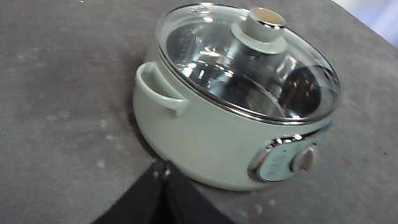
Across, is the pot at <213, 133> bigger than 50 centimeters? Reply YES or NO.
NO
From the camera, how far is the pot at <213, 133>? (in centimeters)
42.3
